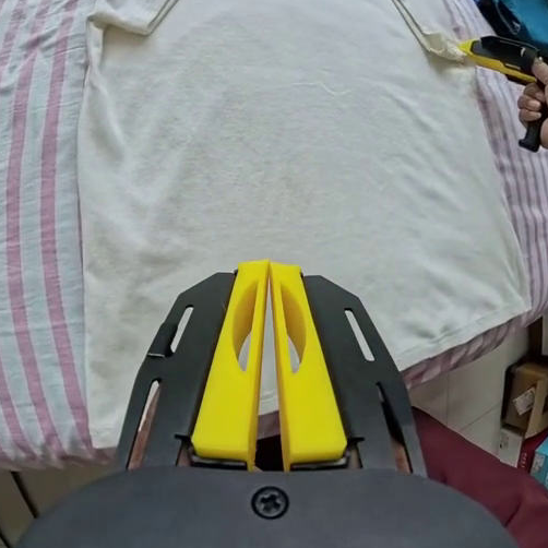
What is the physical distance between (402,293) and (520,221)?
298 millimetres

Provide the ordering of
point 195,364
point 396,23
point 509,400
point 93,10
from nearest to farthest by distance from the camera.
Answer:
point 195,364
point 93,10
point 396,23
point 509,400

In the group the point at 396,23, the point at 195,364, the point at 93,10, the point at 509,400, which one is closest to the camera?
the point at 195,364

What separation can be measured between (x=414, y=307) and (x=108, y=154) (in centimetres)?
34.3

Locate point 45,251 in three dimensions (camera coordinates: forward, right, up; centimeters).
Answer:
(22.3, -19.9, 1.8)

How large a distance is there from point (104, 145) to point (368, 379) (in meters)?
0.274

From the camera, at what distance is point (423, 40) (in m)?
0.350

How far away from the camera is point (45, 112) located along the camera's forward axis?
0.217 metres

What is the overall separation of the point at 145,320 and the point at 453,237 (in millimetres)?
357

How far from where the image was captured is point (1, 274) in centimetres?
20.9

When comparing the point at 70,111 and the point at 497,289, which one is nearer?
the point at 70,111

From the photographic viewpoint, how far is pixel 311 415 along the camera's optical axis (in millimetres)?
69

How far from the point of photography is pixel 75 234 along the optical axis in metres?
0.231

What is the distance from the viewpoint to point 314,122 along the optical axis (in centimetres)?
29.3

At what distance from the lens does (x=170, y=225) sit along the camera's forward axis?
9.79 inches

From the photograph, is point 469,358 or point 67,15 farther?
point 469,358

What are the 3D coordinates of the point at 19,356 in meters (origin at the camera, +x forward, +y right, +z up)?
(0.211, -0.226, -0.076)

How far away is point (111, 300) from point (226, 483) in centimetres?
22.0

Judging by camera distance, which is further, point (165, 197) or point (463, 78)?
point (463, 78)

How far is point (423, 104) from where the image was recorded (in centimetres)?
34.4

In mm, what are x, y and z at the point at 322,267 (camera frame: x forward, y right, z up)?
(290, 46, 6)

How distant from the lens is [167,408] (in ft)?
0.224

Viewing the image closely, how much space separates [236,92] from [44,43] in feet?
0.737
